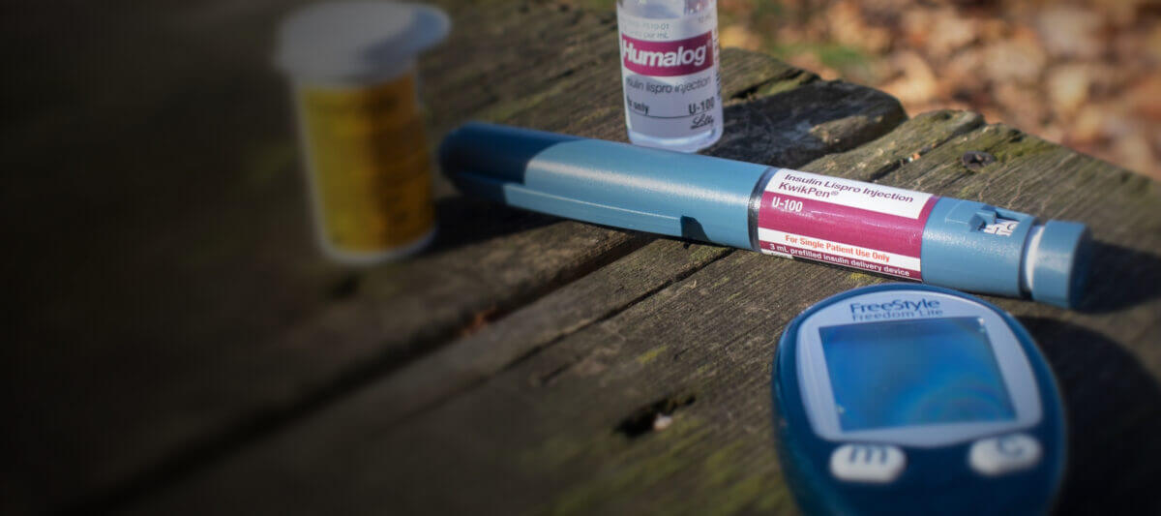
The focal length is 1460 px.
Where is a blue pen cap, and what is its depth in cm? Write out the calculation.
Position in the image: (605, 183)
Edges: (440, 152), (749, 206)
Apparent size = sqrt((749 - 440)^2 + (206 - 152)^2) = 314 px
Physical size: about 7.0 cm
Depth = focal length * physical size / apparent size = 1460 * 7.0 / 314 = 32.5 cm
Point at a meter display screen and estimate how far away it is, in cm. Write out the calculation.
Position in the image: (913, 373)
Edges: (828, 369), (1002, 380)
Apparent size = sqrt((1002 - 828)^2 + (380 - 369)^2) = 174 px
Physical size: about 3.2 cm
Depth = focal length * physical size / apparent size = 1460 * 3.2 / 174 = 26.9 cm
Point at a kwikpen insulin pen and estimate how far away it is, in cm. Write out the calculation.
Position in the image: (774, 212)
Edges: (440, 151), (1086, 267)
Apparent size = sqrt((1086 - 440)^2 + (267 - 151)^2) = 656 px
Physical size: about 14.1 cm
Depth = focal length * physical size / apparent size = 1460 * 14.1 / 656 = 31.4 cm
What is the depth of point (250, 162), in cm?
30.7
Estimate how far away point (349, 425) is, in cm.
27.5
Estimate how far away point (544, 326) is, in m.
0.300
